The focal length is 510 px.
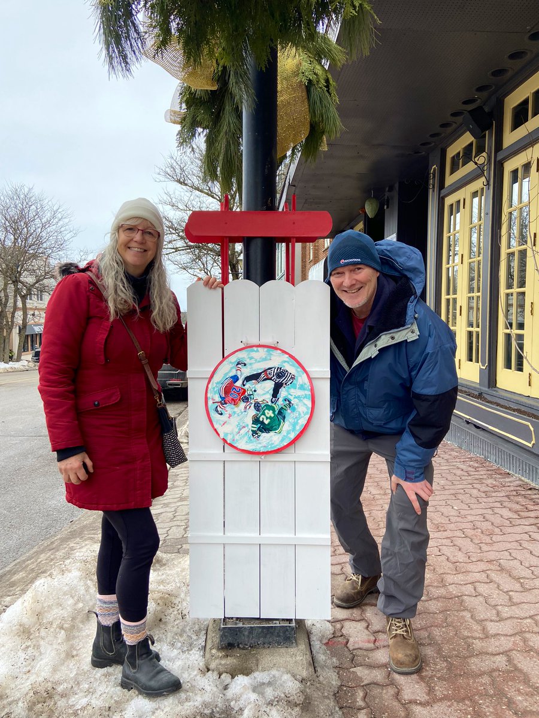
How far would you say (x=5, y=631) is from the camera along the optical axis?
7.56 feet

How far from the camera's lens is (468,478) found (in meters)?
4.84

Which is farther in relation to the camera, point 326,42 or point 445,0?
point 445,0

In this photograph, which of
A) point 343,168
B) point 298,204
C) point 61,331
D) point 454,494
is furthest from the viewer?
point 298,204

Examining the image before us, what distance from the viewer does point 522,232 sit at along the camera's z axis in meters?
5.04

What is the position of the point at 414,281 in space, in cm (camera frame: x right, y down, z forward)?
(62, -33, 220)

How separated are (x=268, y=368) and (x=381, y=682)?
1367mm

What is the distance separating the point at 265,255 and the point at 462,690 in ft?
6.27

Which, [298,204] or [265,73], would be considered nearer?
[265,73]

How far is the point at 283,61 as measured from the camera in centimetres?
295

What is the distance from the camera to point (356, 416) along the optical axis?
7.73 feet

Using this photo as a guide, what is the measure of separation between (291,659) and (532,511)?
2.74 m

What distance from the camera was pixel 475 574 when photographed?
2951 millimetres

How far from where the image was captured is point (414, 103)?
18.4 ft

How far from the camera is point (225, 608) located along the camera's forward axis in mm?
2080

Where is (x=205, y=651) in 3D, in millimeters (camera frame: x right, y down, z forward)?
(-262, 1205, 2096)

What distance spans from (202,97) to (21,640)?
3136 mm

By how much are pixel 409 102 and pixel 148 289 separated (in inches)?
189

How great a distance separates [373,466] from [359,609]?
10.2ft

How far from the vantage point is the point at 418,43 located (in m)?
4.38

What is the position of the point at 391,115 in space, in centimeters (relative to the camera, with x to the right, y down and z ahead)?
(142, -282, 591)

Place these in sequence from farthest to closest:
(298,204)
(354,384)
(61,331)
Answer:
(298,204)
(354,384)
(61,331)

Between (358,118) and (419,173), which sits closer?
(358,118)
